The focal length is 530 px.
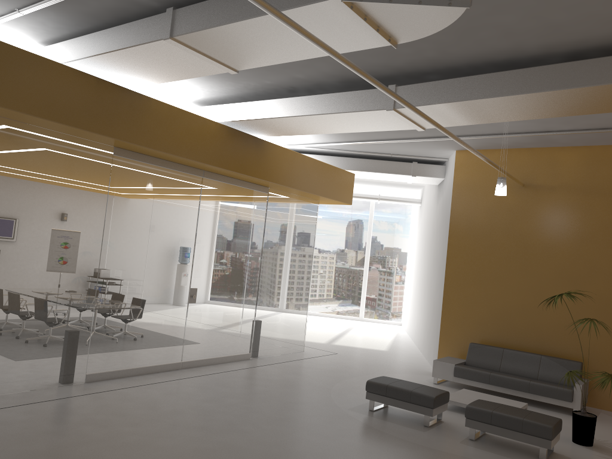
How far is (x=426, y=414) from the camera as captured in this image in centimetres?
684

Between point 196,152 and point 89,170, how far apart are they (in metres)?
1.59

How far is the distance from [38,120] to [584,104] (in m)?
6.29

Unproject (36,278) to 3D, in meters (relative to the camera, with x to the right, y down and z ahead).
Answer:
(-3.37, 0.61, 6.63)

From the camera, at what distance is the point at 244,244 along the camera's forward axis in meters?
9.72

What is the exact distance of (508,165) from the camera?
10162 millimetres

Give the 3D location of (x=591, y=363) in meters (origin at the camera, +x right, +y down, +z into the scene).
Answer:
(4.86, 2.27, 9.02)

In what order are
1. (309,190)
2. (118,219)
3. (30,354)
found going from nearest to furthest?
(30,354) < (118,219) < (309,190)

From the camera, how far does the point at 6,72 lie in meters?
5.75

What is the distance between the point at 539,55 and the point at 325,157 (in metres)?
6.70

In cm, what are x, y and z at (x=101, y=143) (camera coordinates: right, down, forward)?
(-280, -118, 726)

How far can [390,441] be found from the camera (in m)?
6.12

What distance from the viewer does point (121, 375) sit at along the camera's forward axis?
771 cm

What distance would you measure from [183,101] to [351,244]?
10726 millimetres

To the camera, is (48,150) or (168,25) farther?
(48,150)

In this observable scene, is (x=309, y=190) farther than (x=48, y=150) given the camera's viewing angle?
Yes

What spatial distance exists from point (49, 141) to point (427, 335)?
891 centimetres

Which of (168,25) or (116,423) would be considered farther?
(116,423)

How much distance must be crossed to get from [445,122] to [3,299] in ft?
19.7

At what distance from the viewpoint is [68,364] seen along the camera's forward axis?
23.1 feet

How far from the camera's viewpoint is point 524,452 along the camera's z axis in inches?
246

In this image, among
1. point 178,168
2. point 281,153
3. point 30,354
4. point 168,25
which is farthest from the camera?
point 281,153

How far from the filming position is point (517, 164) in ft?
33.0
